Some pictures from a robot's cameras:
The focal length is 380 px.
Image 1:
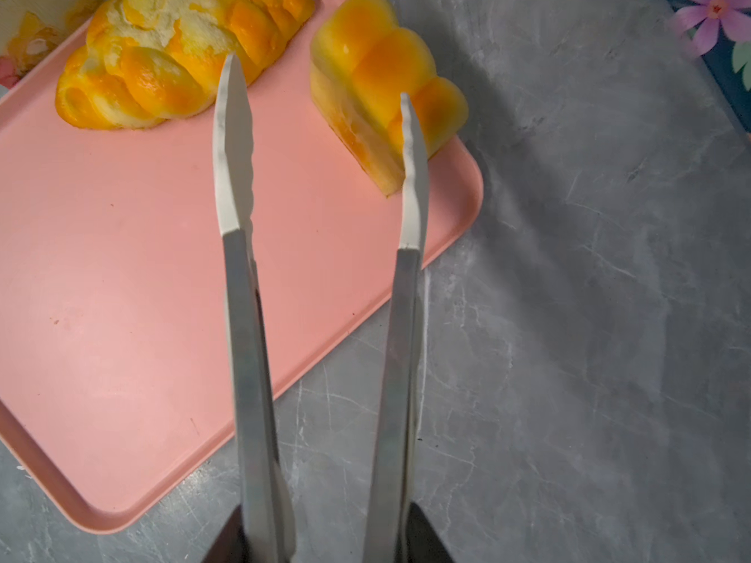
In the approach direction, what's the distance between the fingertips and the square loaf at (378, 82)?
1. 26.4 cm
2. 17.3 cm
2.
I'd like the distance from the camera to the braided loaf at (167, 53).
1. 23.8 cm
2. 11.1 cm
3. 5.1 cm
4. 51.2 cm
1.
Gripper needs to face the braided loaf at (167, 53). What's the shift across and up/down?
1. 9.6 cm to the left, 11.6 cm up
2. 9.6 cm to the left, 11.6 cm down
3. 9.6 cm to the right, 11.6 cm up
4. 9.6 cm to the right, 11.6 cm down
1.
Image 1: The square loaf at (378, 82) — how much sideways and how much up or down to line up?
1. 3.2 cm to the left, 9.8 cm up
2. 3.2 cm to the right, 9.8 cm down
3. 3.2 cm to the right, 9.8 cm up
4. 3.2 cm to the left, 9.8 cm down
3.
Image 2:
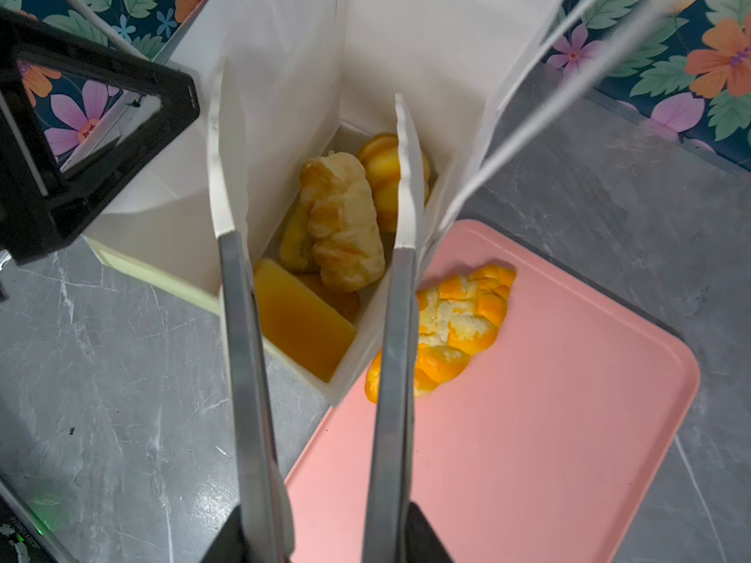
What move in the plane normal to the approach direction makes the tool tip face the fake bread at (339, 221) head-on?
1.5 cm to the right, 1.8 cm up
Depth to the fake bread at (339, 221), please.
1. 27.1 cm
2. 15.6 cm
1.
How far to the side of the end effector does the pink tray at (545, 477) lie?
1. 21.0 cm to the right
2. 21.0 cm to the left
1.
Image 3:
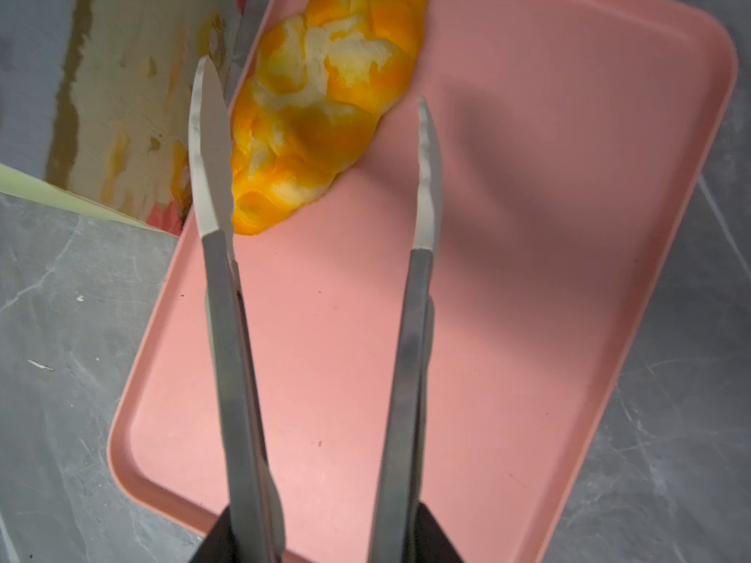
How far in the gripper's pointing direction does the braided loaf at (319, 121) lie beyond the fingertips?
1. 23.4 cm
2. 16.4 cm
2.
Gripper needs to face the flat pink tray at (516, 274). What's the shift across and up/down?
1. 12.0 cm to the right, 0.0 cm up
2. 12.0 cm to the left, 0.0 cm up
1.
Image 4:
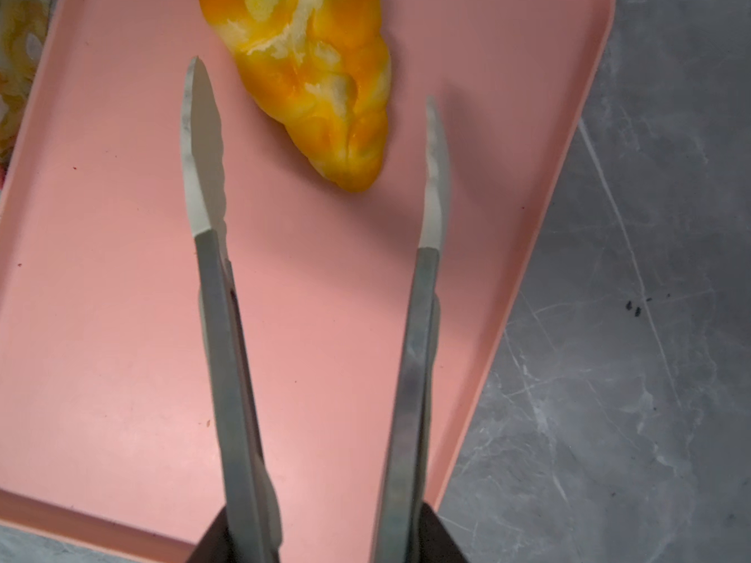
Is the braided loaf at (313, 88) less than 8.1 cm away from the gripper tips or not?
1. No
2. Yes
1.
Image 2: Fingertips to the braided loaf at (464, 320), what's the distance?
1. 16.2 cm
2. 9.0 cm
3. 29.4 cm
3.
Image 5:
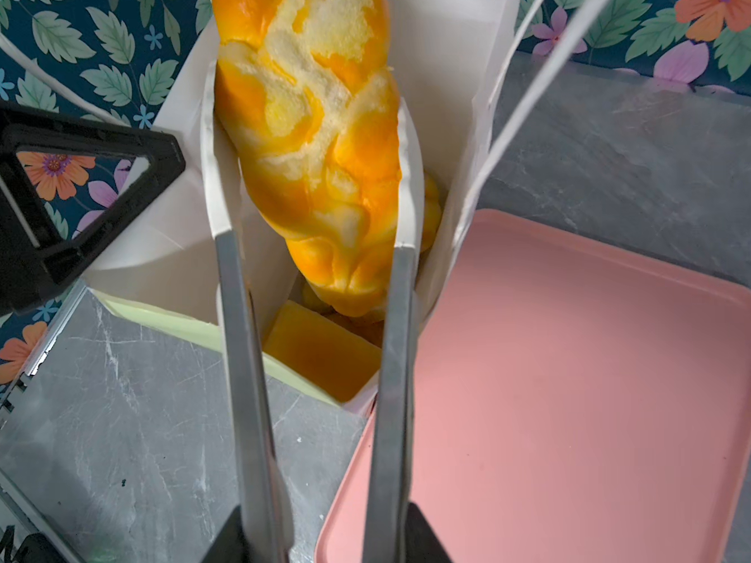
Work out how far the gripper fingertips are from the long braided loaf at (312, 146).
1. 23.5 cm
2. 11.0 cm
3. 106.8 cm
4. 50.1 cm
2.
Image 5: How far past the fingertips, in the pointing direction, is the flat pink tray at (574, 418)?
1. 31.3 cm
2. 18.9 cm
2.
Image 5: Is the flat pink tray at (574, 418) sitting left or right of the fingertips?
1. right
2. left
1.
